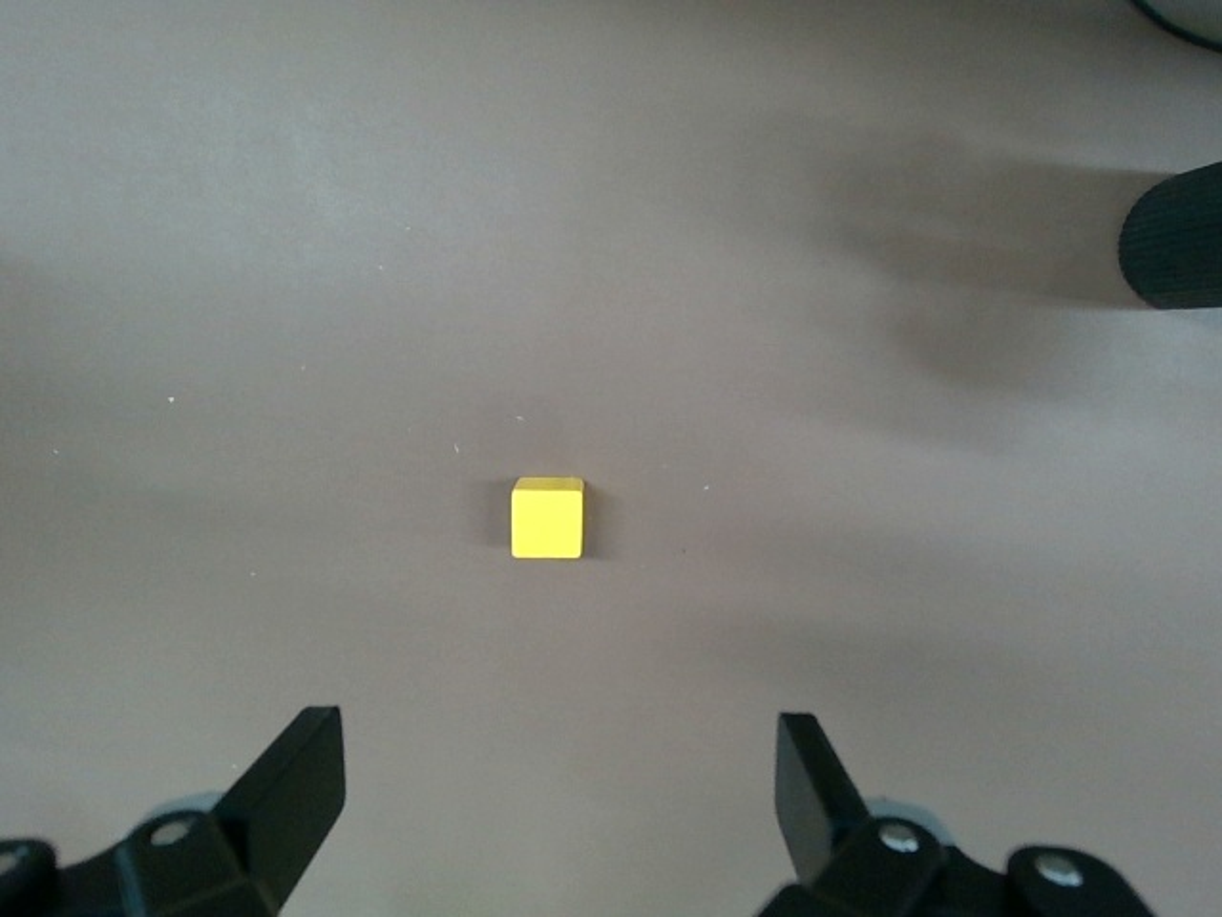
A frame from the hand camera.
**Would a 2 cm slot accommodate the yellow block seen at (545, 520) widthwise? Reply YES or NO.**
NO

**What depth would a depth sensor at the camera report for the yellow block seen at (545, 520), in centimeters?**
It's about 52.1 cm away.

